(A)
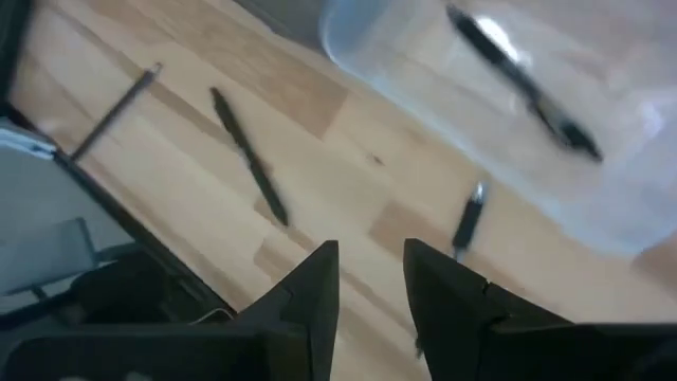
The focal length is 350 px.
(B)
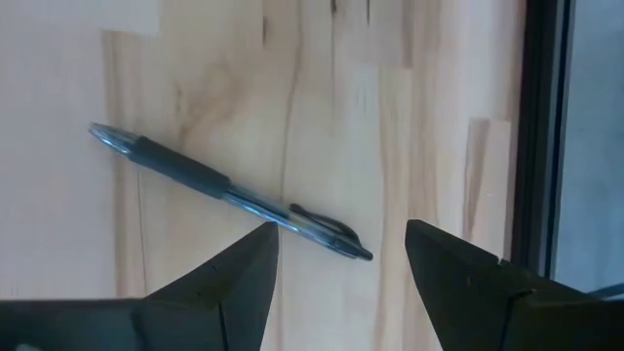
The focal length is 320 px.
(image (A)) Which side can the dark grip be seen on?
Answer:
Right.
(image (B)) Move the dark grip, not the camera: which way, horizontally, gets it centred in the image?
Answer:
Right.
